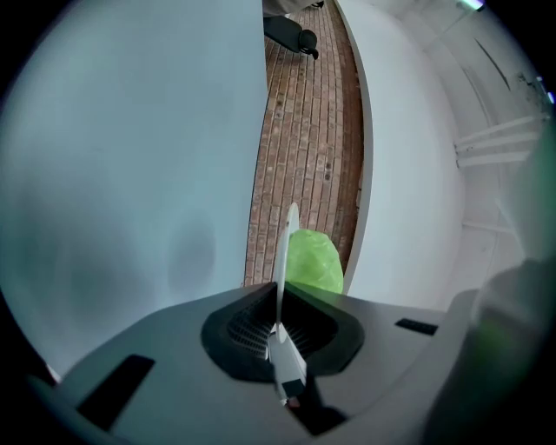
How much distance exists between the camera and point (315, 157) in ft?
2.381

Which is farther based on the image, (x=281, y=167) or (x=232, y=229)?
(x=281, y=167)

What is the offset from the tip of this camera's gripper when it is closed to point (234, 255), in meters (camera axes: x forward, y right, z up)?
(0.430, -0.191, -0.095)

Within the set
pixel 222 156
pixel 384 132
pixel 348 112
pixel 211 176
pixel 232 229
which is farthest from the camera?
pixel 348 112

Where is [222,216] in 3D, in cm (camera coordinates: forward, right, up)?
(36.5, -15.9, 1.1)

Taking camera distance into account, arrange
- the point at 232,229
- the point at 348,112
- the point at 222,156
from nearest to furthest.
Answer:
the point at 222,156
the point at 232,229
the point at 348,112

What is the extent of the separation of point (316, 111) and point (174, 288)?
1.056 m

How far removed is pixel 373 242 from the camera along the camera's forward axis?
2.181 ft

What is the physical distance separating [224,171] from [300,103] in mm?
772

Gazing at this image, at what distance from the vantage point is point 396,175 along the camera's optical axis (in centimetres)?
61.8

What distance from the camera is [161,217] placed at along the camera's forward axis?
0.453 feet

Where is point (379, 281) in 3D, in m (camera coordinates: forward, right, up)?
(0.704, 0.681, -0.406)

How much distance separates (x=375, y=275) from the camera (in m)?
0.695

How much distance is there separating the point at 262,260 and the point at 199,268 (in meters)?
0.558

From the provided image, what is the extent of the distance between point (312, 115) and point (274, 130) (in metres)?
0.278

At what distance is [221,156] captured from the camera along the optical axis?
0.287 m

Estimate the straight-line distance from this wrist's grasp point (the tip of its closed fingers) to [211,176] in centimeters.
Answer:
26.2

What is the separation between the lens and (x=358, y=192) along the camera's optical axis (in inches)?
29.89

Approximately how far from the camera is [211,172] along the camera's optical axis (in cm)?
25.7

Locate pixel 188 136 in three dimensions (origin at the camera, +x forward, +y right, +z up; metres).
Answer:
(0.158, -0.136, 0.130)

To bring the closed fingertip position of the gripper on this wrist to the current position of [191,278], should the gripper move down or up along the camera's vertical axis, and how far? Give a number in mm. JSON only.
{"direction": "down", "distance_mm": 62}

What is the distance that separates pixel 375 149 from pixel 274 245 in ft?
2.726

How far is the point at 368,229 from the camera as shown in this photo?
654 millimetres

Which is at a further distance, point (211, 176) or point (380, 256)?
point (380, 256)

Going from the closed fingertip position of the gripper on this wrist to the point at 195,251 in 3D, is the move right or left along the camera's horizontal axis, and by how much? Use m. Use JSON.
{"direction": "left", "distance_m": 0.172}

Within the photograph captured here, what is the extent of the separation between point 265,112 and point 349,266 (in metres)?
1.099
